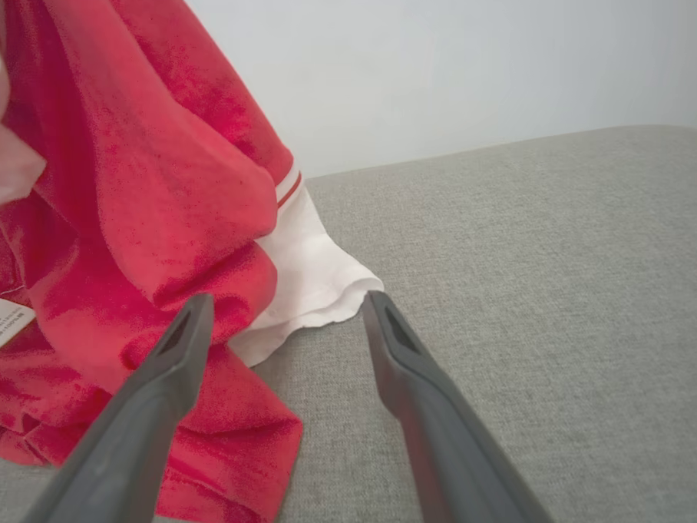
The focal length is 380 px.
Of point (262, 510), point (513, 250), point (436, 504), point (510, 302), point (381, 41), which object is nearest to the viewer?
point (436, 504)

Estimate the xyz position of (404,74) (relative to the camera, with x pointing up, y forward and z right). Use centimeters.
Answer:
(22.6, 48.6, 6.7)

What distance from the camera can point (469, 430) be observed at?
0.070 meters

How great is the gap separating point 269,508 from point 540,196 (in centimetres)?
26.1

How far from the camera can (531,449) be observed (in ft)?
0.454

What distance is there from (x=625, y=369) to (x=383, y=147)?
42.3 centimetres

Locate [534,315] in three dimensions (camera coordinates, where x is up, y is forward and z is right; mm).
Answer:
(-26, 189, 88)

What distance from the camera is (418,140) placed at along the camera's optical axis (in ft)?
1.728

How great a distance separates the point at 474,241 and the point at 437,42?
0.333 meters

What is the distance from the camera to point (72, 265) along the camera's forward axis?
0.130 metres

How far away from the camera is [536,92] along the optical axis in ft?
1.659

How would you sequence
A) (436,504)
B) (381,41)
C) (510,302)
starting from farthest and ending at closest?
(381,41)
(510,302)
(436,504)

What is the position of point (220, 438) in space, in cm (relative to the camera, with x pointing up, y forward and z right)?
(-7.1, 14.0, -5.1)

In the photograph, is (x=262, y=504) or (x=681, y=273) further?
(x=681, y=273)

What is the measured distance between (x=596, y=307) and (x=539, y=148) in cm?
21.4

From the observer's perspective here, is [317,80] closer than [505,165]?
No

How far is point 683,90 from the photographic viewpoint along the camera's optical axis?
1.672ft

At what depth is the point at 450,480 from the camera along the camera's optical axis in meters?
0.062

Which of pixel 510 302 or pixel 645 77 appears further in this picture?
pixel 645 77

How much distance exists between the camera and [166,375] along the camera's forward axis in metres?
0.075

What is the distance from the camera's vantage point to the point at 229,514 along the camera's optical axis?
0.410 feet

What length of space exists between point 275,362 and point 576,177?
260 mm

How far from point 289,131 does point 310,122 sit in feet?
0.097
